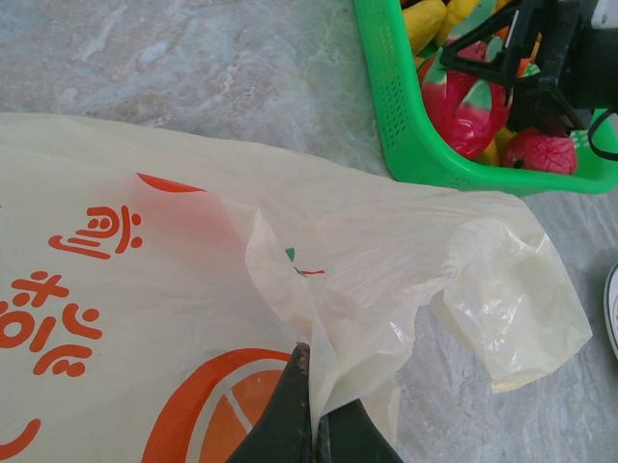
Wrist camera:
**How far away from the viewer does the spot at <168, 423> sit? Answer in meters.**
0.222 m.

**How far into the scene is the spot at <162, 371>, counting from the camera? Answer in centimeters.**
23.1 cm.

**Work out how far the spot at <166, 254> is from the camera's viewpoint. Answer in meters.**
0.259 m.

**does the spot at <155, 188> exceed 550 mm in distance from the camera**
No.

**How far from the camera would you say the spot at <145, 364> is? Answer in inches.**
9.1 in.

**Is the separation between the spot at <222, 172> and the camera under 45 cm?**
Yes.

